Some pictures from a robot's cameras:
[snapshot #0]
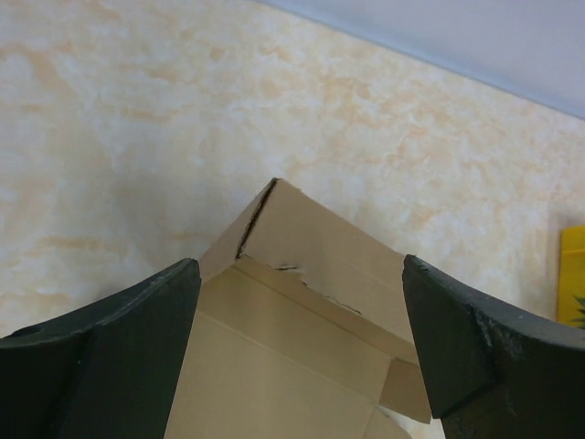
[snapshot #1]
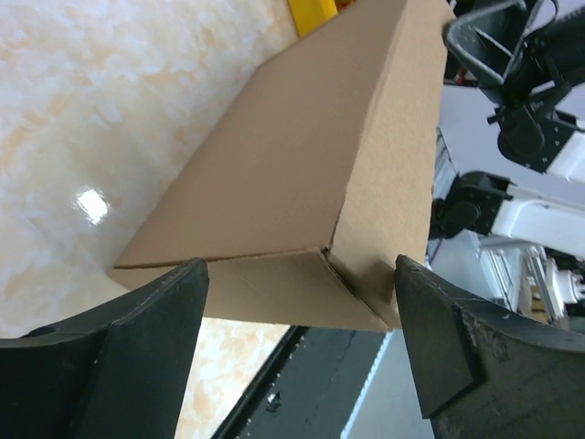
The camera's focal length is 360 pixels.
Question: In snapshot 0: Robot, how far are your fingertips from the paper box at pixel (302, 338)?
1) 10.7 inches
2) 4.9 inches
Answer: 1) 10.7 inches

